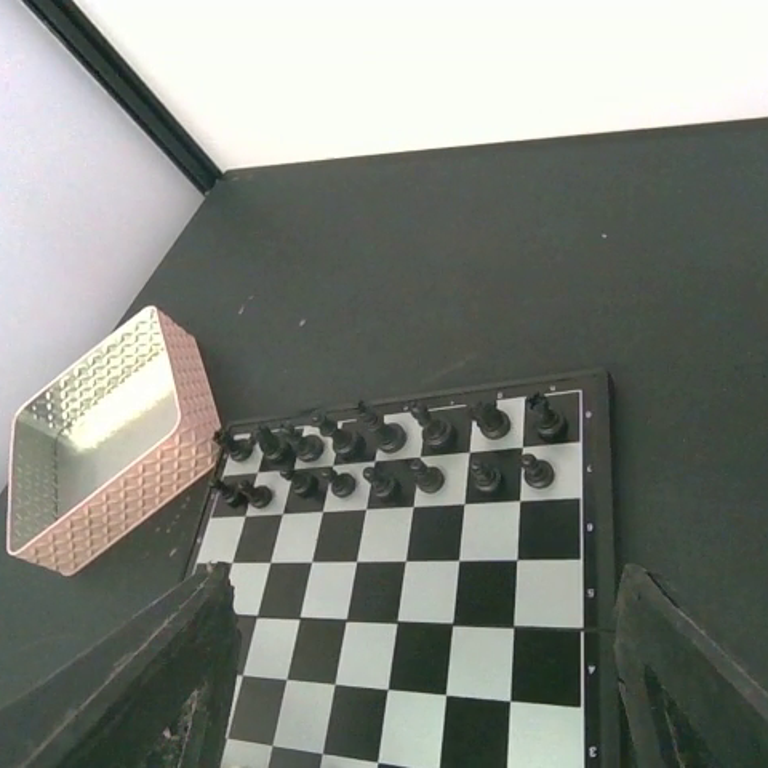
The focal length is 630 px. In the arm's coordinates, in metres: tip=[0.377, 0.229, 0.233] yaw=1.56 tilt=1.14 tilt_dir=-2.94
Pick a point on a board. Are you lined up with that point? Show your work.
Board: pixel (426, 631)
Where the gripper would land if it went straight down: (655, 758)
Offset right in the picture ≈ -0.097 m
Offset up in the picture ≈ 0.059 m
Picture right, in the arm's axes = (cos(yaw), sin(yaw)) = (cos(1.56), sin(1.56)) = (0.011, 1.000)
Picture up, in the arm's axes = (-sin(yaw), cos(yaw)) = (-1.000, 0.011)
Move = offset right * picture right + offset up * picture up = -0.097 * (0.011, 1.000) + 0.059 * (-1.000, 0.011) = (-0.060, -0.096) m
New position = tip + move = (0.377, 0.229) + (-0.060, -0.096) = (0.317, 0.133) m
Length of the move = sqrt((-0.060)^2 + (-0.096)^2) = 0.113 m
Lined up (within 0.02 m)? 0.113 >= 0.02, so no
